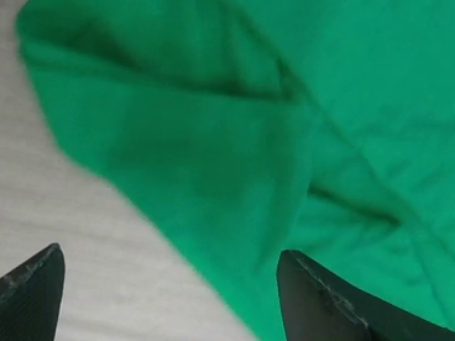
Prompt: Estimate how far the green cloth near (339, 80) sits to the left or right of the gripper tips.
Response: 6.5 cm right.

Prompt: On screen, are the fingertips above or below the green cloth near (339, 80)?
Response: Below.

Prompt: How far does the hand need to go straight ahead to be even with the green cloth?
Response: About 7.6 cm.

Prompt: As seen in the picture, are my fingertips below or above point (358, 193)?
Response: Below.

